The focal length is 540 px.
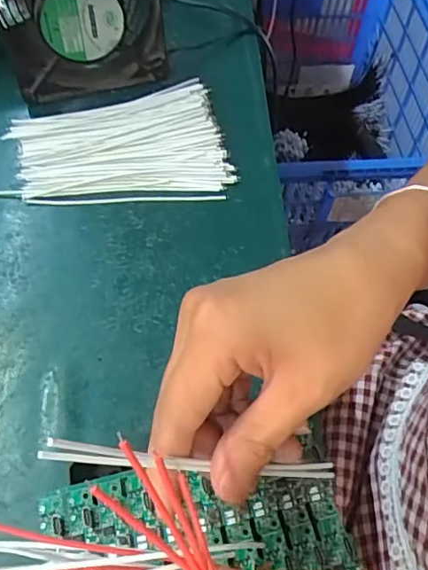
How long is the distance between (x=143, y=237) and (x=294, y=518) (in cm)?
20.8

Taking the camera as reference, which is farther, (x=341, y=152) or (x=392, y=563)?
(x=341, y=152)

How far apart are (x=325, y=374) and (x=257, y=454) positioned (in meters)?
0.041

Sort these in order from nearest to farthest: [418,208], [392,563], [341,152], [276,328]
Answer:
[276,328] < [418,208] < [392,563] < [341,152]

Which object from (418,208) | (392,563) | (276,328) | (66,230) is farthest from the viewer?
(66,230)

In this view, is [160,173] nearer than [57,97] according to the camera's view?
Yes

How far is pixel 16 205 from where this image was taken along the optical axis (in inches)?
15.31

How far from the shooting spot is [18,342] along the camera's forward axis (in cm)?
33.2

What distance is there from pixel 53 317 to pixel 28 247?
5.8cm

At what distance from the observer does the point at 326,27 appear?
51.71 inches

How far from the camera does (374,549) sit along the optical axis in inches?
13.40

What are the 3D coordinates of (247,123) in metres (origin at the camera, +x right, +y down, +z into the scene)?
(0.027, -0.129, 0.432)

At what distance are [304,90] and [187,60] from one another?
3.526 feet

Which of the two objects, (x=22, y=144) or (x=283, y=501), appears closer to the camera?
(x=283, y=501)

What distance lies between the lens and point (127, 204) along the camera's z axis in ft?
1.278

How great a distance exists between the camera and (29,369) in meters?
0.323

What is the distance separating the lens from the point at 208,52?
47.3 centimetres

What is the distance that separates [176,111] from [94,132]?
0.066 m

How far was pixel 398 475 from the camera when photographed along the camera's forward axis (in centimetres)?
33.6

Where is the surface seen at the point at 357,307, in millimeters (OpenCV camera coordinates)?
(54, 8, 202)

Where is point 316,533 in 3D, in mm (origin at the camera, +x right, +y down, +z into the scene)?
(48, 116, 249)

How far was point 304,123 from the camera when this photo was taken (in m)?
1.346

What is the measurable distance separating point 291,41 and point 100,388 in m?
1.248
